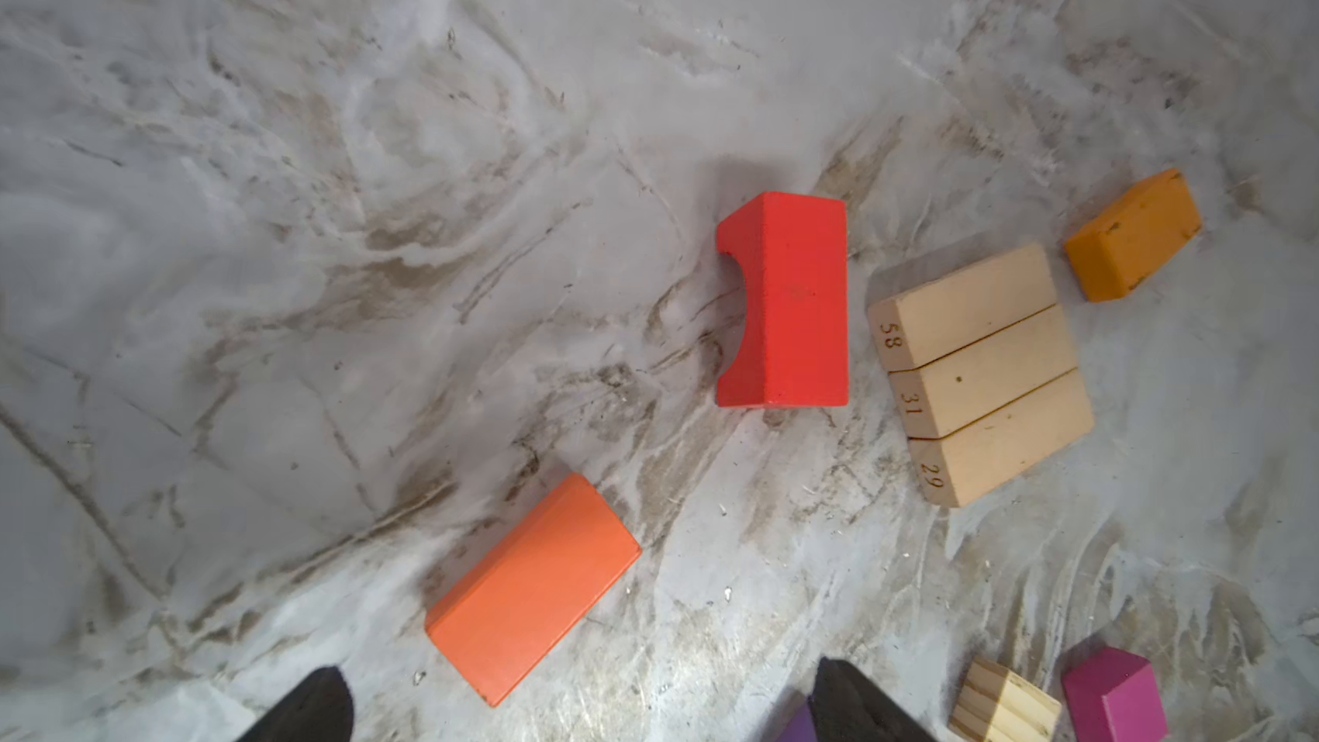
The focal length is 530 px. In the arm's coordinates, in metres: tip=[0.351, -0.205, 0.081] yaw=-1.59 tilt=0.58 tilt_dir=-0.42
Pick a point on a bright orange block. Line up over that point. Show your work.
Bright orange block: pixel (533, 588)
Where the gripper would land: (530, 602)
Gap right in the image: about 0.001 m
Gap up in the image: about 0.004 m
Image right, in the arm's axes = (cos(yaw), sin(yaw)) = (cos(-1.59), sin(-1.59)) = (-0.019, -1.000)
Image up, in the arm's axes = (-sin(yaw), cos(yaw)) = (1.000, -0.019)
Move = gap right * image right + gap up * image up = 0.001 * (-0.019, -1.000) + 0.004 * (1.000, -0.019) = (0.004, -0.001) m
Goal = tip + move = (0.351, -0.205) + (0.004, -0.001) = (0.355, -0.206) m
Distance to move = sqrt(0.004^2 + (-0.001)^2) = 0.004 m
Lined up before moving (within 0.02 m)? 0.004 < 0.02, so yes
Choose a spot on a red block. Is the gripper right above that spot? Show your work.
Red block: pixel (785, 301)
Where the gripper would land: (530, 602)
Gap right in the image: about 0.073 m
Gap up in the image: about 0.082 m
Image right, in the arm's axes = (cos(yaw), sin(yaw)) = (cos(-1.59), sin(-1.59)) = (-0.019, -1.000)
Image up, in the arm's axes = (-sin(yaw), cos(yaw)) = (1.000, -0.019)
Move = gap right * image right + gap up * image up = 0.073 * (-0.019, -1.000) + 0.082 * (1.000, -0.019) = (0.081, -0.075) m
Goal = tip + move = (0.351, -0.205) + (0.081, -0.075) = (0.432, -0.280) m
Distance to move = sqrt(0.081^2 + (-0.075)^2) = 0.110 m
Lined up (within 0.02 m)? 0.110 >= 0.02, so no
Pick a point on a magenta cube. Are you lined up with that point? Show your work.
Magenta cube: pixel (1114, 705)
Where the gripper would land: (530, 602)
Gap right in the image: about 0.233 m
Gap up in the image: about -0.055 m
Image right, in the arm's axes = (cos(yaw), sin(yaw)) = (cos(-1.59), sin(-1.59)) = (-0.019, -1.000)
Image up, in the arm's axes = (-sin(yaw), cos(yaw)) = (1.000, -0.019)
Move = gap right * image right + gap up * image up = 0.233 * (-0.019, -1.000) + (-0.055) * (1.000, -0.019) = (-0.059, -0.232) m
Goal = tip + move = (0.351, -0.205) + (-0.059, -0.232) = (0.292, -0.437) m
Distance to move = sqrt((-0.059)^2 + (-0.232)^2) = 0.239 m
Lined up (within 0.02 m)? 0.239 >= 0.02, so no
